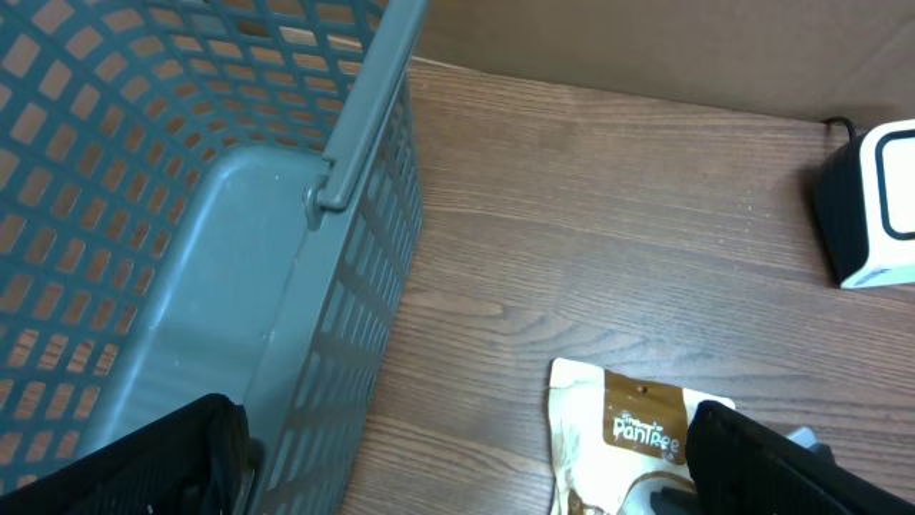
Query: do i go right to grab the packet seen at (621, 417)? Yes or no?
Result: Yes
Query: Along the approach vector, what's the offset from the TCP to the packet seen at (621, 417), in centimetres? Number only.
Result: 20.5
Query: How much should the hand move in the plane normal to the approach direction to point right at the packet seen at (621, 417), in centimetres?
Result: right: 12.9 / down: 20.3
